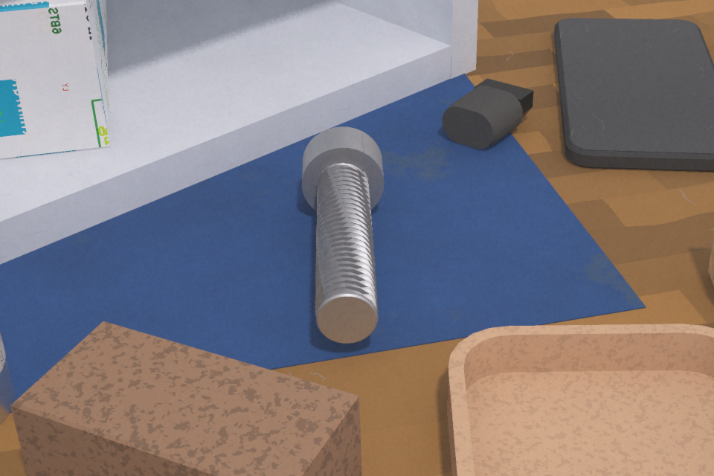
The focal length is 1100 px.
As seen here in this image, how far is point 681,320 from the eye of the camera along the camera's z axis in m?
0.362

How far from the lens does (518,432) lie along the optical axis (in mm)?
315

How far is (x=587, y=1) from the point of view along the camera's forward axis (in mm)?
612

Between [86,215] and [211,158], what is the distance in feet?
0.191

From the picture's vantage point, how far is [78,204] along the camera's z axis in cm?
41.4

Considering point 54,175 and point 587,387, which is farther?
point 54,175

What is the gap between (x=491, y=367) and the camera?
0.335 m

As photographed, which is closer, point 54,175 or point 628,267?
point 628,267

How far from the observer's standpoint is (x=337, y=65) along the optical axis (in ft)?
1.652

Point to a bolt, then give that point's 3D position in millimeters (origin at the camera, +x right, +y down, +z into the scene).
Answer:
(343, 230), at (-4, -3, 369)

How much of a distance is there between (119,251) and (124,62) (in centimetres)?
13.9

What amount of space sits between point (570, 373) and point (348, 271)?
2.98 inches

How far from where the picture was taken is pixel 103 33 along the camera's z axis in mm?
503

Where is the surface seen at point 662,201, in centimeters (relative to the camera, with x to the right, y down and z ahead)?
(11.9, -1.4, 42.7)

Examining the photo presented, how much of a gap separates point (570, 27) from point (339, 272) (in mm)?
268

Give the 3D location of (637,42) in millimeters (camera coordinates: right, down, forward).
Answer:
(138, -96, 540)

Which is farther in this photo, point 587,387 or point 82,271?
point 82,271

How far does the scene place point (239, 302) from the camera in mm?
377
